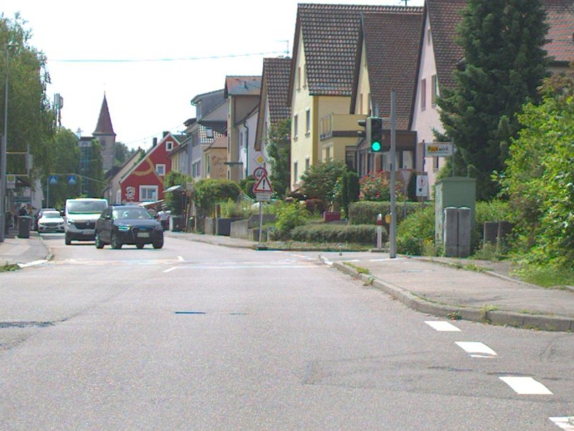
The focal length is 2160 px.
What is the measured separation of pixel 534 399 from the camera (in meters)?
15.3

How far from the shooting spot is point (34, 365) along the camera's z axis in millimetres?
17120

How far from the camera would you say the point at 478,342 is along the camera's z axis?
20467 mm

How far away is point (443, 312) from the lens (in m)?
24.7

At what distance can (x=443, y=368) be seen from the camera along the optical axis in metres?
17.7

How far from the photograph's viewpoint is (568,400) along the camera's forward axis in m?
15.4

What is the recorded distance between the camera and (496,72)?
7995cm

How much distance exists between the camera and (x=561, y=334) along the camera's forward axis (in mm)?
21479

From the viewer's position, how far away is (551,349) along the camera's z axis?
64.4 ft
